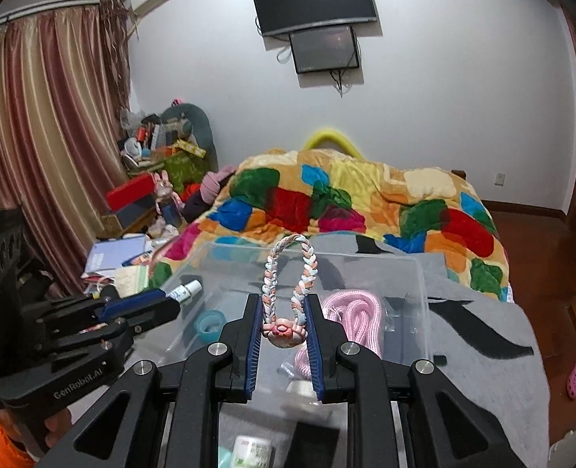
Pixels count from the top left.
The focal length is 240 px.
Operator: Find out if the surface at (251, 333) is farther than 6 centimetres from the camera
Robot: yep
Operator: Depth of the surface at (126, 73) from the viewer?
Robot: 142.7 centimetres
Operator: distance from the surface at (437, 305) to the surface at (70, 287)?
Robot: 202.5 centimetres
